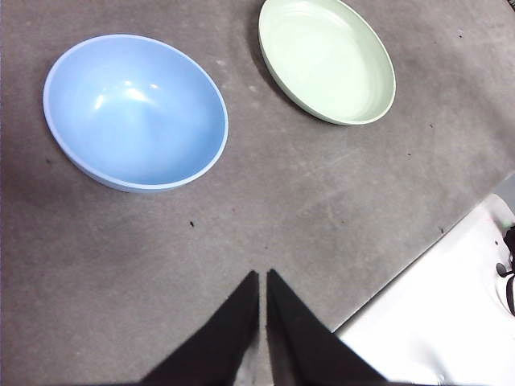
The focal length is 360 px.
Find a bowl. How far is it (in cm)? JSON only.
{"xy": [135, 111], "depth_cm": 33.1}
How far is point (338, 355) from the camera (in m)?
0.073
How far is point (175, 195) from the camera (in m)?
0.330
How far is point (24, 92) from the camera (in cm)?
30.5
